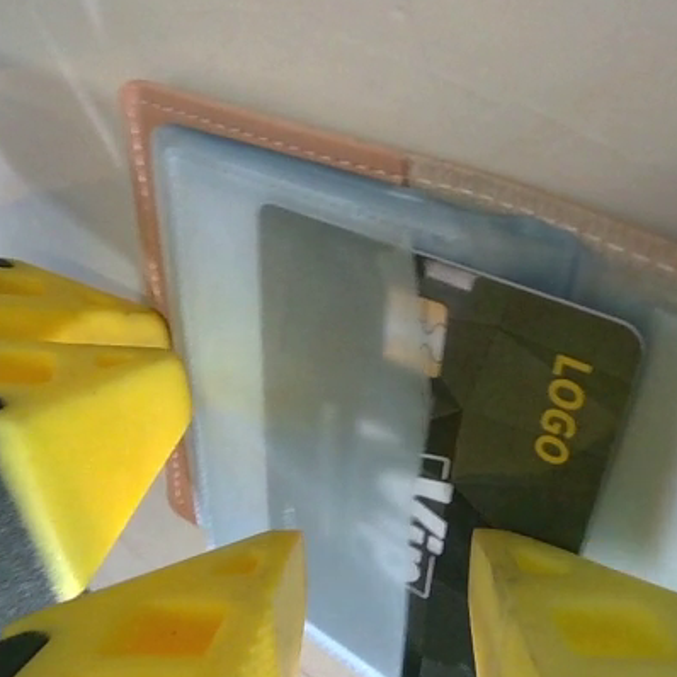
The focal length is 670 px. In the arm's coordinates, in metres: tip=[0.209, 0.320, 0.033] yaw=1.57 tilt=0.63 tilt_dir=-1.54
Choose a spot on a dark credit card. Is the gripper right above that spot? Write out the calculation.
Dark credit card: at (528, 410)
Where the gripper would land: (420, 530)
Gap right in the image ≈ 0.013 m
Gap up in the image ≈ 0.027 m
Image right, in the arm's axes = (cos(yaw), sin(yaw)) = (cos(1.57), sin(1.57)) = (0.001, 1.000)
Image up, in the arm's axes = (-sin(yaw), cos(yaw)) = (-1.000, 0.001)
Move = gap right × image right + gap up × image up = 0.013 × (0.001, 1.000) + 0.027 × (-1.000, 0.001) = (-0.027, 0.013) m
Target = tip + move = (0.209, 0.320) + (-0.027, 0.013) = (0.182, 0.333) m
Length of the move = √((-0.027)² + 0.013²) = 0.030 m
Lined up (within 0.02 m)? 0.030 ≥ 0.02, so no
